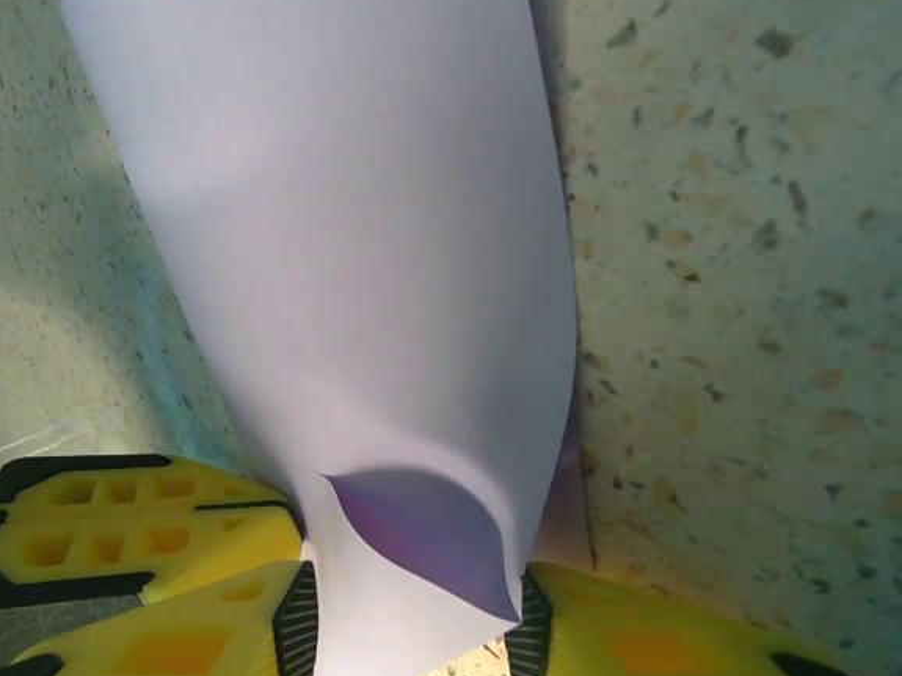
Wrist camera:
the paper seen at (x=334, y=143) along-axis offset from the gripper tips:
3 centimetres
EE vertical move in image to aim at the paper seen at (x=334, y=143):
up
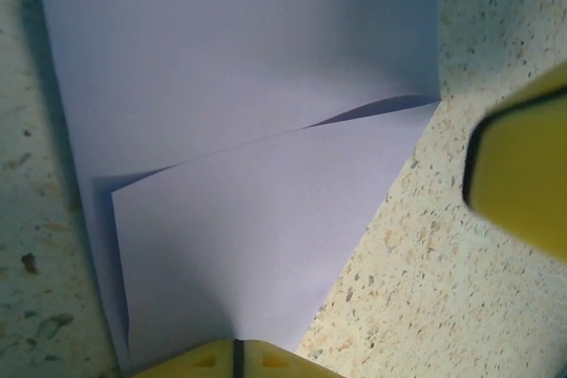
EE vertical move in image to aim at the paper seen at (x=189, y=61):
up
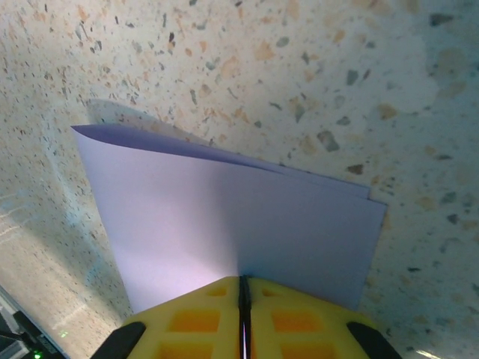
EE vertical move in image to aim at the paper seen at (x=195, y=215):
up
